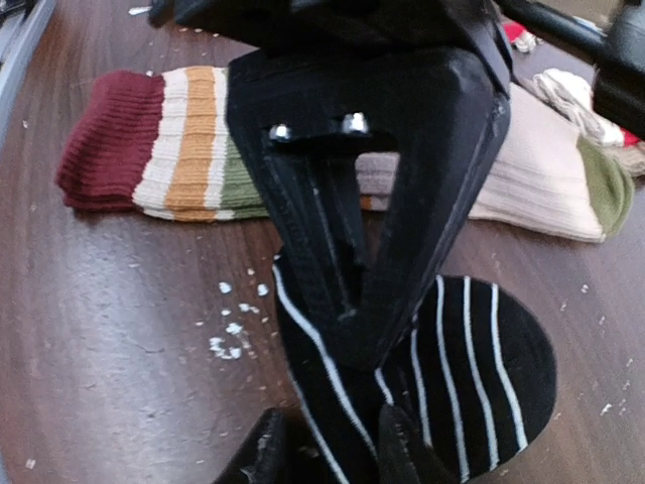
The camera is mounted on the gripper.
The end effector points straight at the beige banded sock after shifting 7.1cm left and 7.4cm up.
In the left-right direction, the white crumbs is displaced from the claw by 3.3cm left.
